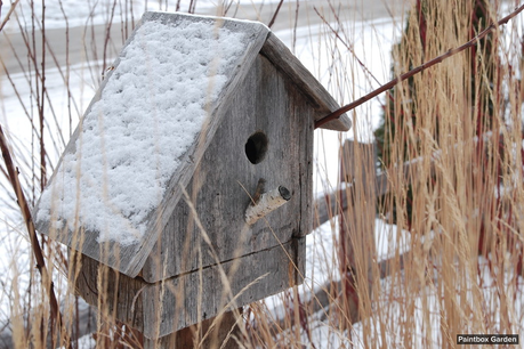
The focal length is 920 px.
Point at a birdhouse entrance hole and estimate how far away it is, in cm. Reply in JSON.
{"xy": [256, 147], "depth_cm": 83.3}
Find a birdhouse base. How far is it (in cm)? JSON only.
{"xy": [190, 290], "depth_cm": 78.0}
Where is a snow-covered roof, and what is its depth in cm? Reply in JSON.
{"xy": [147, 131], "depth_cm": 76.7}
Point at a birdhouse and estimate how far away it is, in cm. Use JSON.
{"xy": [190, 172], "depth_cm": 73.3}
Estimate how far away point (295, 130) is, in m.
0.847
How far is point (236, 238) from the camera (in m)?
0.805
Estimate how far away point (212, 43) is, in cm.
78.1
